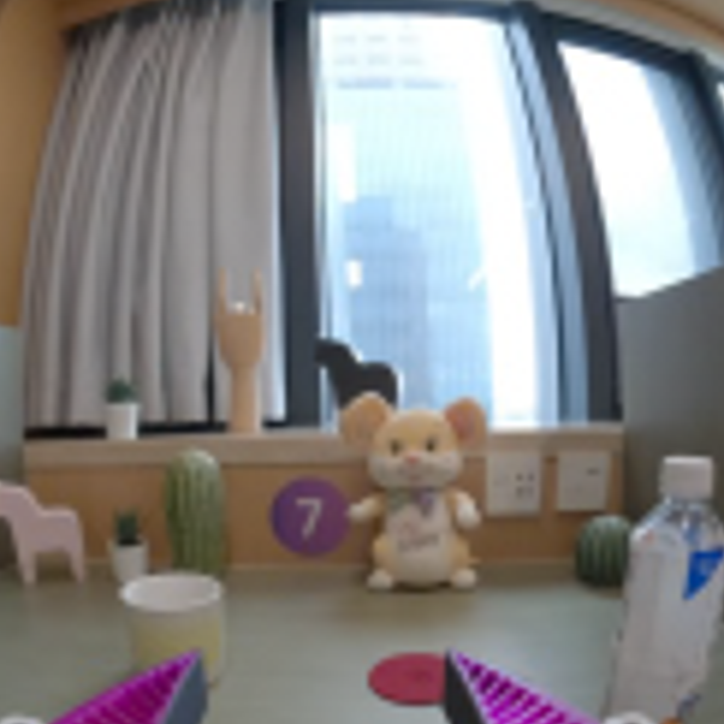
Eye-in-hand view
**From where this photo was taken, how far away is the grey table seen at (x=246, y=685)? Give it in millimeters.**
About 378 mm.

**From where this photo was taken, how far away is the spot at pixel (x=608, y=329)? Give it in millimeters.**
About 1296 mm.

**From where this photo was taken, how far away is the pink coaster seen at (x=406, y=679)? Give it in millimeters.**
About 389 mm.

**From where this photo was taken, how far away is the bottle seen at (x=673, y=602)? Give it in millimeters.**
About 203 mm.

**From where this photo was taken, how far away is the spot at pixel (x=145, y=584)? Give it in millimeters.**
About 418 mm.

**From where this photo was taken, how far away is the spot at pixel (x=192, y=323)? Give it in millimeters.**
About 1053 mm.

